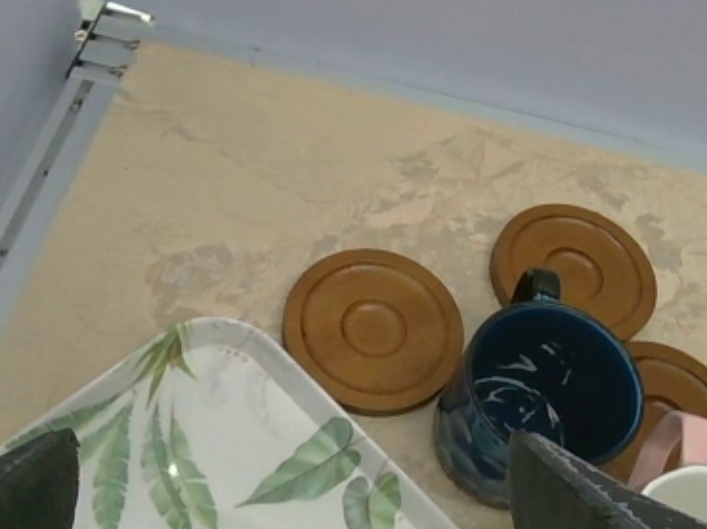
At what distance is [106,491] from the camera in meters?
0.37

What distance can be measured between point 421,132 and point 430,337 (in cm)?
17.3

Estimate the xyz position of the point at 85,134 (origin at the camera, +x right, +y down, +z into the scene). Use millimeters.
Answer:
(-189, -91, 524)

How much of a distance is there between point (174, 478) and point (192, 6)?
0.37 m

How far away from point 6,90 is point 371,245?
0.27m

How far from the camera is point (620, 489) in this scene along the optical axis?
10.8 centimetres

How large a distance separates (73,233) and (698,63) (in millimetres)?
442

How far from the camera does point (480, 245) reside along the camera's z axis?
1.653 feet

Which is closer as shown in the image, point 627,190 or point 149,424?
point 149,424

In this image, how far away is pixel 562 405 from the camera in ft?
1.35

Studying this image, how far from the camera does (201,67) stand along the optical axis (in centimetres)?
55.6

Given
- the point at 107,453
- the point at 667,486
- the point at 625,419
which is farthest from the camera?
the point at 107,453

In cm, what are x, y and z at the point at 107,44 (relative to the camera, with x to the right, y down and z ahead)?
(-18.9, -16.8, 57.8)

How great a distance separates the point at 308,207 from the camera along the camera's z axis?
1.642 ft

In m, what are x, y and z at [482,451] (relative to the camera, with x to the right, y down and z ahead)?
(0.063, 0.091, 0.359)

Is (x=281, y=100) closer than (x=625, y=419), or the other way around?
(x=625, y=419)

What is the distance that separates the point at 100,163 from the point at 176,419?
193 millimetres

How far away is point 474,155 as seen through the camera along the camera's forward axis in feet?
1.80

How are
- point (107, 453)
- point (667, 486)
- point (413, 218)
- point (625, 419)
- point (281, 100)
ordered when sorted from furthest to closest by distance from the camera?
1. point (281, 100)
2. point (413, 218)
3. point (107, 453)
4. point (625, 419)
5. point (667, 486)

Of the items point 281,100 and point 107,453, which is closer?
point 107,453

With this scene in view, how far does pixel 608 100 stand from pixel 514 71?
75mm

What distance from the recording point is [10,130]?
50.9 centimetres

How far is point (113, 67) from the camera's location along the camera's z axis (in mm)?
563
